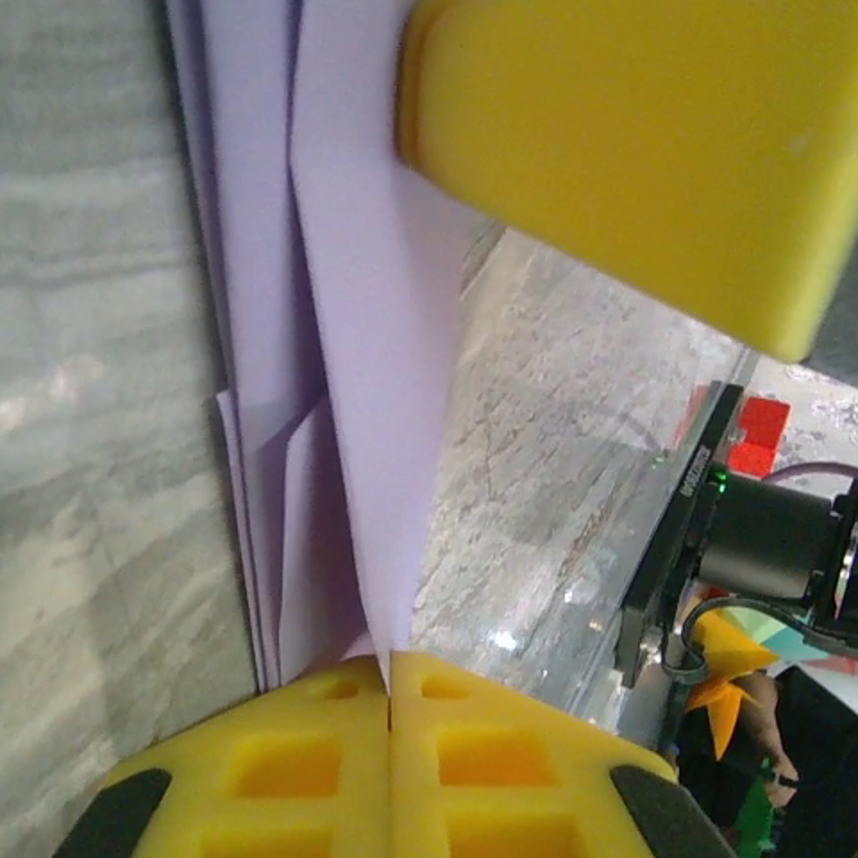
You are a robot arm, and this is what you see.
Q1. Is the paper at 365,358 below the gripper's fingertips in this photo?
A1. No.

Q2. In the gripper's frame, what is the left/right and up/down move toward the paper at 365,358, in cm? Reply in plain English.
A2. Approximately 0.2cm left and 4.5cm up.

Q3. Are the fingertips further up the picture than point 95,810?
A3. Yes.

